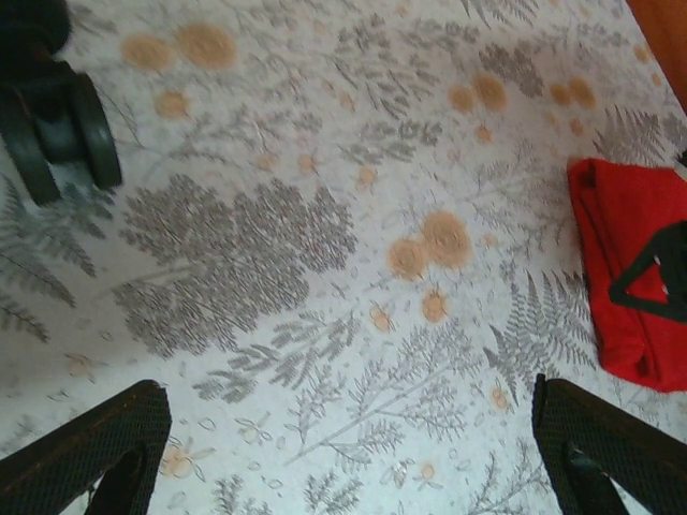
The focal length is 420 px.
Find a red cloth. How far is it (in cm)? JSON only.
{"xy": [624, 203], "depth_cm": 39.3}
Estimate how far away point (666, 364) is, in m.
0.350
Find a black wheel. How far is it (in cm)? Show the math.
Pixel: (17, 133)
Endpoints: (9, 152), (38, 141)
Apparent size = √((38 − 9)² + (152 − 141)²) = 31 px
Physical size ≈ 1.2 cm
Distance from the camera = focal length × physical size / apparent size = 420 × 1.2 / 31 = 16.3 cm
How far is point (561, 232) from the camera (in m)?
0.379
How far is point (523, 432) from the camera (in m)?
0.299
